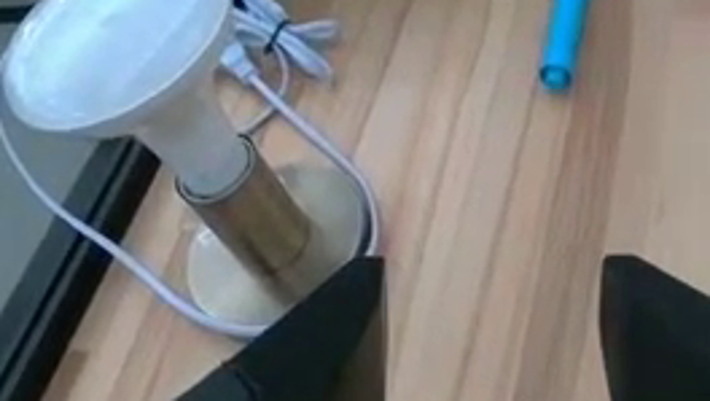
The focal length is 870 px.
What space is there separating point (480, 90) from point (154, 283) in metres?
0.202

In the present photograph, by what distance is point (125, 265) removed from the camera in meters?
0.498

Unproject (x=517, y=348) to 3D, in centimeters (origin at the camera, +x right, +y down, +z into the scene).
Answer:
(7.1, 6.4, 37.7)

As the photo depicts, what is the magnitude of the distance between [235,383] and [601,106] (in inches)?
15.45

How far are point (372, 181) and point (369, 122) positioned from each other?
4.4 cm

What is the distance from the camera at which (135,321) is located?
0.470m

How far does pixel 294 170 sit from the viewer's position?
47.0 centimetres

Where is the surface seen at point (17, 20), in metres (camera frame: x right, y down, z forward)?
(-0.964, -0.520, 2.547)

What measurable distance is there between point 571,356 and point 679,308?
0.950 feet

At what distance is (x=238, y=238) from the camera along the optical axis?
1.353ft

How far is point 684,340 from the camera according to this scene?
8.0cm

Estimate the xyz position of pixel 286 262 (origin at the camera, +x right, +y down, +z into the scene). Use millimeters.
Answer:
(-33, 30, 432)

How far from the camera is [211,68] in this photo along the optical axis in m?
0.324

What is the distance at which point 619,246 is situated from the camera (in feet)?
1.264

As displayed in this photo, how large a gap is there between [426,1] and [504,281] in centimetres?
21.3

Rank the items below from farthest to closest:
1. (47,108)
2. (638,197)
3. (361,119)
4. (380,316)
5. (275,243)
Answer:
(361,119) → (275,243) → (638,197) → (47,108) → (380,316)

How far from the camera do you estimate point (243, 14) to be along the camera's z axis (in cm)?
55.0

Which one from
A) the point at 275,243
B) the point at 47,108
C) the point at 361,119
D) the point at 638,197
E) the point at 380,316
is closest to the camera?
the point at 380,316

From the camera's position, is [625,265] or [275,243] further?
[275,243]

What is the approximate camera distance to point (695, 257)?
36.9cm

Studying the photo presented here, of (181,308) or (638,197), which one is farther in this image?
(181,308)

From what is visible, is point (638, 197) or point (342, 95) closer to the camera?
point (638, 197)

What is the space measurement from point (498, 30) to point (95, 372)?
0.286 meters
